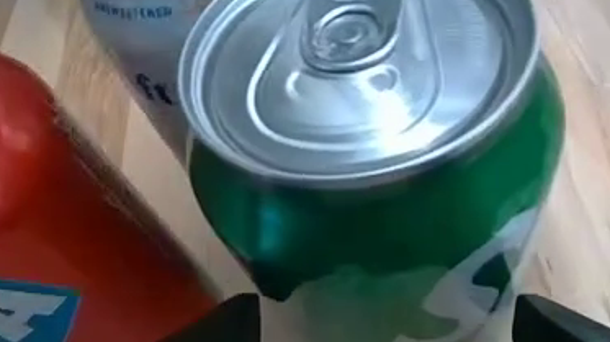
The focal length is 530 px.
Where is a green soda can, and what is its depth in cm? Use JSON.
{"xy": [373, 108], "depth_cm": 7.1}
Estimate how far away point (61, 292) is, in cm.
11.4
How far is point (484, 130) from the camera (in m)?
0.07
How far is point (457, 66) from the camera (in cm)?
7.4
